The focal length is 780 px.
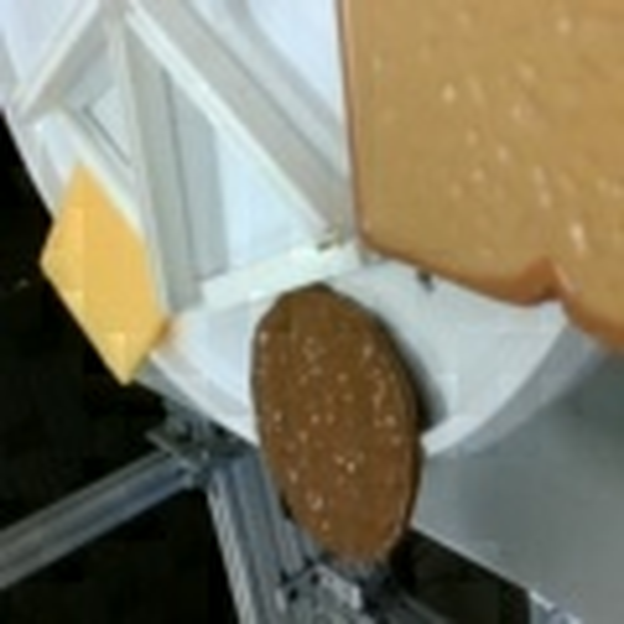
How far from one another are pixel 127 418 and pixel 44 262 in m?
0.43

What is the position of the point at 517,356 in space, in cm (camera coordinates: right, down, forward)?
(3.4, 0.4, 14.7)

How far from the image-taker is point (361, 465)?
195 millimetres

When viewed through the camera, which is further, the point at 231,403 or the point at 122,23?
the point at 231,403

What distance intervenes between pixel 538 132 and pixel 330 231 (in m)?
0.06

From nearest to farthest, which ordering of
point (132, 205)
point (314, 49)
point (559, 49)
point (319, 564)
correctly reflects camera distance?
point (559, 49) → point (314, 49) → point (132, 205) → point (319, 564)

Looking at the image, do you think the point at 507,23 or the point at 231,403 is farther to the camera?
the point at 231,403

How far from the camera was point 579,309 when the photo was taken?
11.1 cm

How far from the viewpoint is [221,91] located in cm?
17.0

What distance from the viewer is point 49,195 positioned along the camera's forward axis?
0.985ft

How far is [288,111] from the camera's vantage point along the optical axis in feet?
0.56

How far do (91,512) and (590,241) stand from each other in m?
0.48

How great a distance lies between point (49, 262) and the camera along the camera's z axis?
30.2 centimetres

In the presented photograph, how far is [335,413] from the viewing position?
0.20 meters

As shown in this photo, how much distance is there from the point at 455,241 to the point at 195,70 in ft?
0.25

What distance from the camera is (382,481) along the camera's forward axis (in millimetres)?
189

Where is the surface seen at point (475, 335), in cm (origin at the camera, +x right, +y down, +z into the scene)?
(2.9, 0.0, 16.4)

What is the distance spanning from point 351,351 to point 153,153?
75mm

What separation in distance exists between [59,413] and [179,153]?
51.9cm

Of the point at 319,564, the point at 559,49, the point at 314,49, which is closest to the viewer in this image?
the point at 559,49

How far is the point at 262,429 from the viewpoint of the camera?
23.3 centimetres

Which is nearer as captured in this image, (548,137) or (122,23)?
(548,137)

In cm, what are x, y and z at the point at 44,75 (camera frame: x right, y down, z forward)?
(-8.6, -7.7, 23.6)
